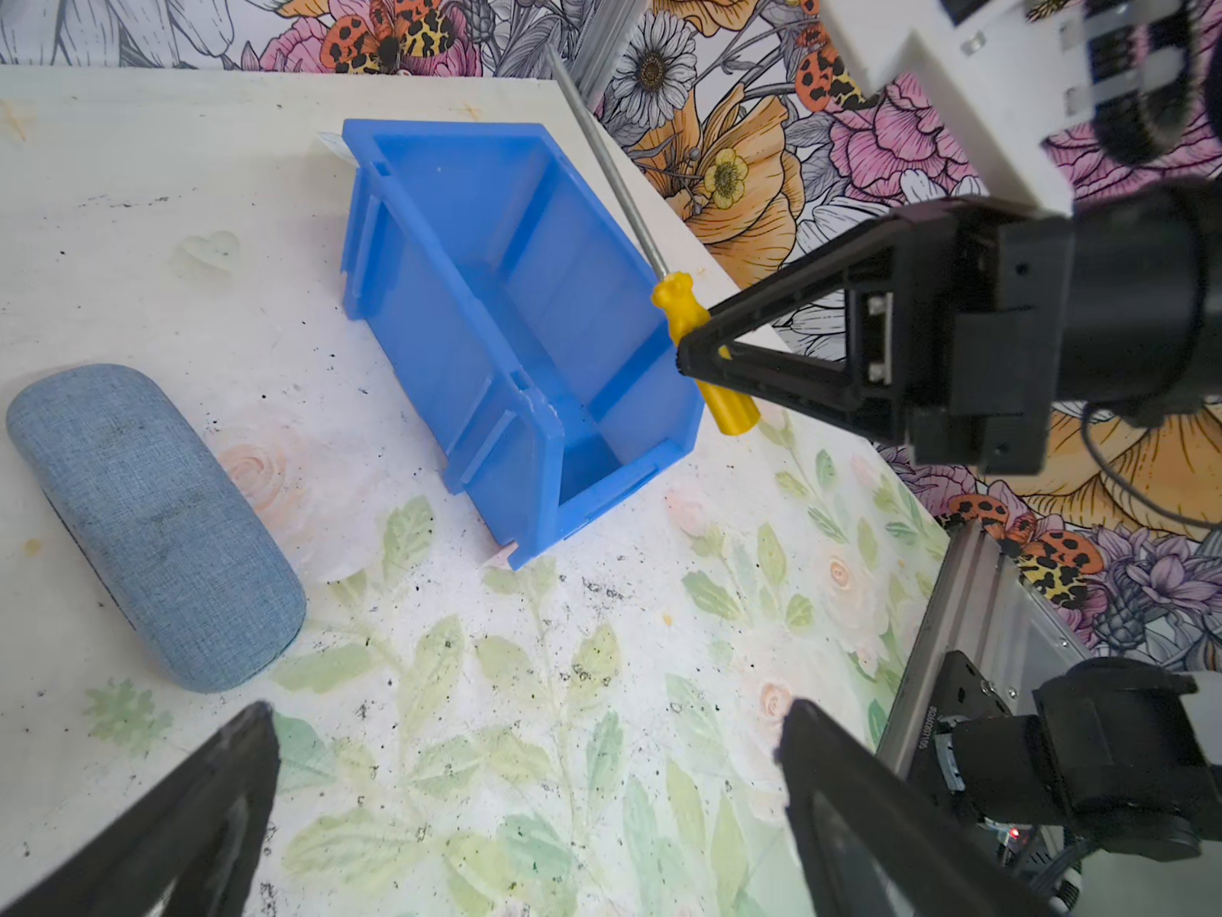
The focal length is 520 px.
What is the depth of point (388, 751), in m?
0.249
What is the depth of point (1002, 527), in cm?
58.6
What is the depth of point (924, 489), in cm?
62.8
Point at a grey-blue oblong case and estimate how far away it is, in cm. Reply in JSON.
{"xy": [196, 575], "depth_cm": 21.8}
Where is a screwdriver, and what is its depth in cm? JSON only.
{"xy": [731, 406], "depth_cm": 21.4}
